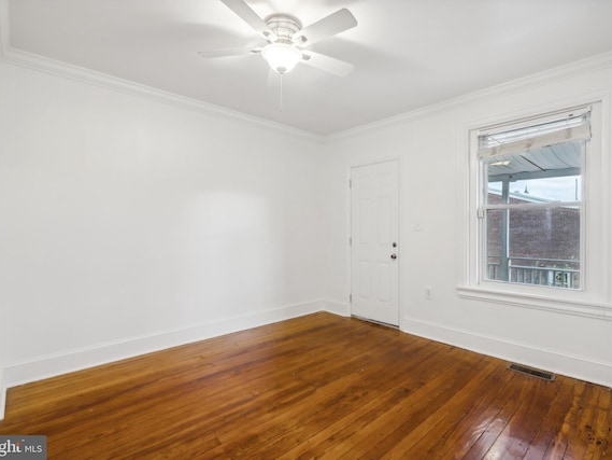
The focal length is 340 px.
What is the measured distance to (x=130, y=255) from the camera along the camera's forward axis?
328cm

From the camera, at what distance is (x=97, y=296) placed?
3097 millimetres

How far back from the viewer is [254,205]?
4237 millimetres

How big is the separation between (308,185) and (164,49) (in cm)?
260

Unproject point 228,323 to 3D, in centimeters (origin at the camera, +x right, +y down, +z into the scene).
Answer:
(-89, 108, 394)

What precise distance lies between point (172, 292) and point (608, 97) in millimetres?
4251

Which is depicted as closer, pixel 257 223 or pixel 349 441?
pixel 349 441

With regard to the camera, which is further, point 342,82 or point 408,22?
point 342,82

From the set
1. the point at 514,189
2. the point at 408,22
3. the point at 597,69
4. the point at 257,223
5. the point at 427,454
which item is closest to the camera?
the point at 427,454

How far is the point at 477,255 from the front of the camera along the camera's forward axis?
3431mm

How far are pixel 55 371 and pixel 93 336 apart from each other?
350 mm

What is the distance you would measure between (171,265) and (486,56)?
11.3 ft

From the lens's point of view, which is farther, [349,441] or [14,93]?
[14,93]

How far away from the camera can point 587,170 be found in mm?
2773

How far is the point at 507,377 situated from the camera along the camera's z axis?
2.77 meters

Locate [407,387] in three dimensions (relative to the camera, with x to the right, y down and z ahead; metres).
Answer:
(0.80, 1.23, 2.63)

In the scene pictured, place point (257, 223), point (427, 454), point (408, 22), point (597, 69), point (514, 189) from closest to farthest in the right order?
point (427, 454) < point (408, 22) < point (597, 69) < point (514, 189) < point (257, 223)

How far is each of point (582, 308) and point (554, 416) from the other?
1006 millimetres

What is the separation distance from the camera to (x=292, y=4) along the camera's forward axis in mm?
2091

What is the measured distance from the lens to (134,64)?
2.87 metres

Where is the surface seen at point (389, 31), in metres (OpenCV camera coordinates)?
(0.58, -1.37, 2.32)

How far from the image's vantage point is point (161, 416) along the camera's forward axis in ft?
7.49

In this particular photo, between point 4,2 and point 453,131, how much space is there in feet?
12.1
